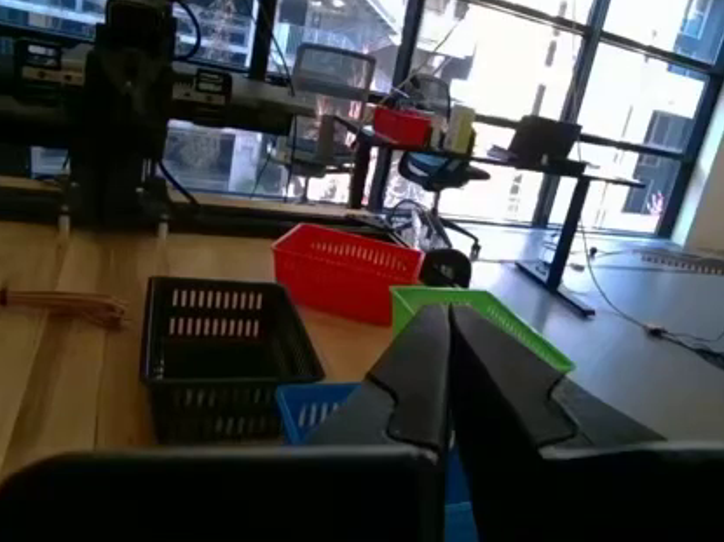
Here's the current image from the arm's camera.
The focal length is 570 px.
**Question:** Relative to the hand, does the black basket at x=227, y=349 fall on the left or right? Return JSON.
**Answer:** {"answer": "left"}

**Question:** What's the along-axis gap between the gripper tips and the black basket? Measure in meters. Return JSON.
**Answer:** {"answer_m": 0.323}

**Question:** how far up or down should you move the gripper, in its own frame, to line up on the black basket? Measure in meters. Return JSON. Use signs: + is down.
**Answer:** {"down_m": 0.213}

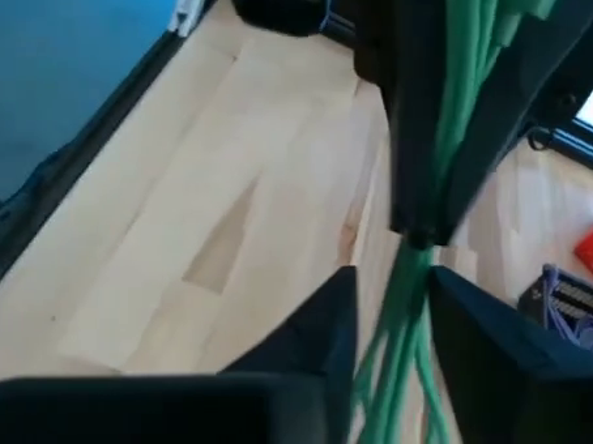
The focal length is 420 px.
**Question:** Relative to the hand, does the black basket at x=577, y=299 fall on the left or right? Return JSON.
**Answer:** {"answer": "right"}

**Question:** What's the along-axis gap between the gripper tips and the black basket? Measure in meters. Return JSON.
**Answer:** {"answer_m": 0.272}

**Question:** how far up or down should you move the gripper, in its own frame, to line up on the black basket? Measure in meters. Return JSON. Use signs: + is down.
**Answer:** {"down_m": 0.180}

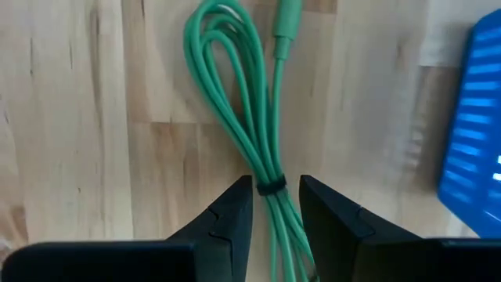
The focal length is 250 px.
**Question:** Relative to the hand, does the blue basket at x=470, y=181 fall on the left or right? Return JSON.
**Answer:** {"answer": "right"}

